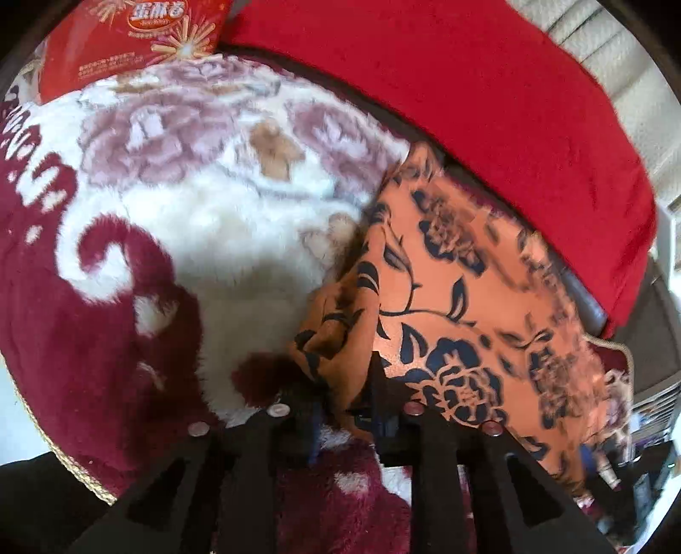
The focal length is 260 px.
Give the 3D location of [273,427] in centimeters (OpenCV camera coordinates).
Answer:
(-1.9, 4.1, 6.9)

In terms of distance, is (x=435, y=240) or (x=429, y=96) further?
(x=429, y=96)

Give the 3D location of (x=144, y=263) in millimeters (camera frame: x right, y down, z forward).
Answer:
(-89, -13, 96)

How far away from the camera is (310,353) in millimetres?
103

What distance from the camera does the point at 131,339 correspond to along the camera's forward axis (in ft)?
0.271

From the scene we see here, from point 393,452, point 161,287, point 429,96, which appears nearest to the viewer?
point 393,452

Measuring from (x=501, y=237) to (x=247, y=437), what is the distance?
28.3 cm

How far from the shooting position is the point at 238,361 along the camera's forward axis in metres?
0.106

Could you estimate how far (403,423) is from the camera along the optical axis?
7.3cm

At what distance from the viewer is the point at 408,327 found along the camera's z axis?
5.35 inches

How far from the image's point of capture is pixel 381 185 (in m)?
0.232

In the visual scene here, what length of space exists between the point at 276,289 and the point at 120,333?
3.17 inches

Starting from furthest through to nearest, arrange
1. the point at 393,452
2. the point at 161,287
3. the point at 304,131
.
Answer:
the point at 304,131 > the point at 161,287 > the point at 393,452

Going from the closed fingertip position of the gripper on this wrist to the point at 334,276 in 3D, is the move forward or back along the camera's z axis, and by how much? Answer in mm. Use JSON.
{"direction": "forward", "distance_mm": 25}

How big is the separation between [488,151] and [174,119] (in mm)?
481

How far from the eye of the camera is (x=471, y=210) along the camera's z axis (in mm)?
239

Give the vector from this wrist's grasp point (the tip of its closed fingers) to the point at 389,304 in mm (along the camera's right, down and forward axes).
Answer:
(28, -28, 5)

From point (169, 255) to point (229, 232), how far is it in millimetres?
35

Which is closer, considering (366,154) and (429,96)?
(366,154)

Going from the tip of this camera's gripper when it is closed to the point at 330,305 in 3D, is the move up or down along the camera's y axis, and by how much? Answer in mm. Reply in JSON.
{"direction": "up", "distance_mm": 28}

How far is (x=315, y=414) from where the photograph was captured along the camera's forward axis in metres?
0.080

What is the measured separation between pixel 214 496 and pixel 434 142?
508mm

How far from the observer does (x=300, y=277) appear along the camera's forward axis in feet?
0.465

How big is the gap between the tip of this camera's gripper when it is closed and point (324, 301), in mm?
32

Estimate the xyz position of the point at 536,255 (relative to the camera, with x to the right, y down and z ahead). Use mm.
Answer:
(239, -42, 244)

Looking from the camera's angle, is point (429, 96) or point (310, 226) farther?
point (429, 96)

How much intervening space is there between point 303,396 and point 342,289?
5.4 centimetres
